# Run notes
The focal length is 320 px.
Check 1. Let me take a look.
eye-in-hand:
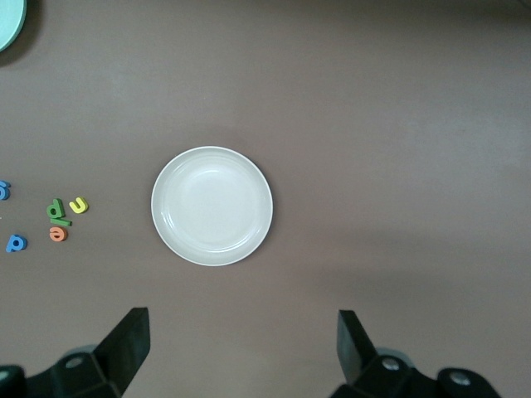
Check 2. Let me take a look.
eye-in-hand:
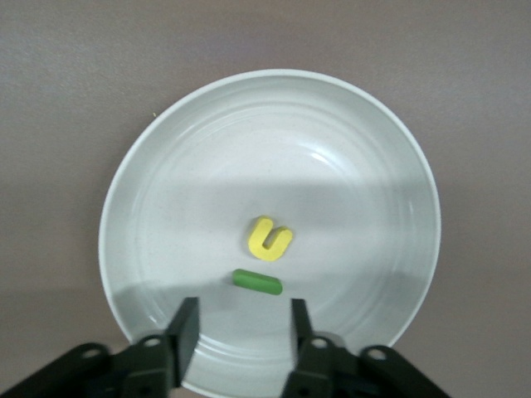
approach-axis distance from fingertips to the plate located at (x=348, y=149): 43 millimeters.
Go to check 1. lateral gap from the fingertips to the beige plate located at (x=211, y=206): Left by 80 millimeters.
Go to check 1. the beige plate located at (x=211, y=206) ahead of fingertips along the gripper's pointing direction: 384 millimeters.
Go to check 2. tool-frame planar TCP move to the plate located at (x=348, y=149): Right by 61 millimeters, up by 86 millimeters.
